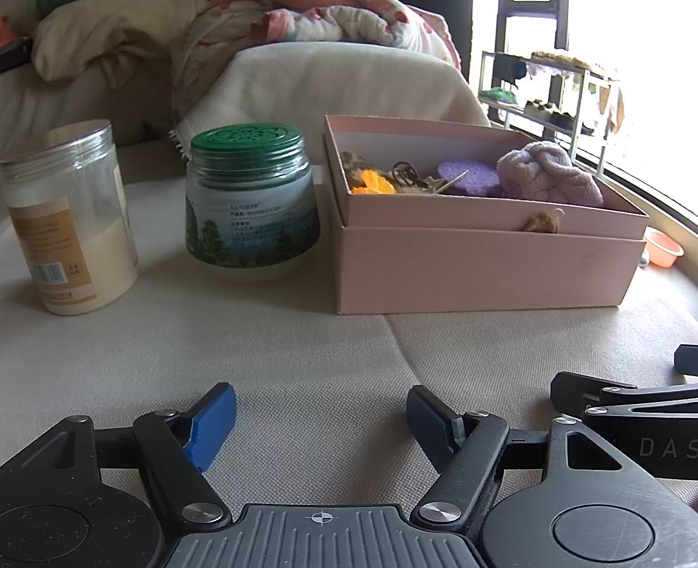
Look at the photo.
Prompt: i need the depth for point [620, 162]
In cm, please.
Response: 189.2 cm

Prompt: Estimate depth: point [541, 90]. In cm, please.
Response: 226.5 cm

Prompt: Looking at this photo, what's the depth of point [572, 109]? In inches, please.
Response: 75.3 in

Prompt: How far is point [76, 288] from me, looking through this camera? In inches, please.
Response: 7.4 in

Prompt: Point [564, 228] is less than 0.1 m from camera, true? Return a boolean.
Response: false

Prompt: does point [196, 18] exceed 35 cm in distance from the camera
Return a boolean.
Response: true

